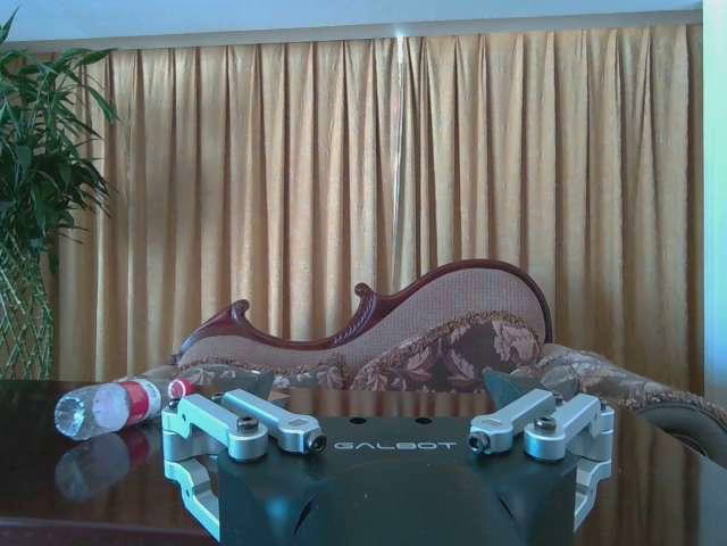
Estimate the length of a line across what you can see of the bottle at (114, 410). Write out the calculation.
Actual span ≈ 6.0 cm
Opposite edges: (107, 384), (119, 429)
Span in the image = √((119 - 107)² + (429 - 384)²) = 47 px
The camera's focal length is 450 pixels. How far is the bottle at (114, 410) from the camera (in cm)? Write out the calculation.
Distance from the camera = focal length × actual span / span in the image = 450 × 6.0 / 47 = 57.4 cm
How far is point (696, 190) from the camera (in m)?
2.358
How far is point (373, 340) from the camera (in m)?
1.933
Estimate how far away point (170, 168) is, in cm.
262.5
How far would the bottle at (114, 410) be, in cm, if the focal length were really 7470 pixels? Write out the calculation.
Distance from the camera = focal length × actual span / span in the image = 7470 × 6.0 / 47 = 953.6 cm
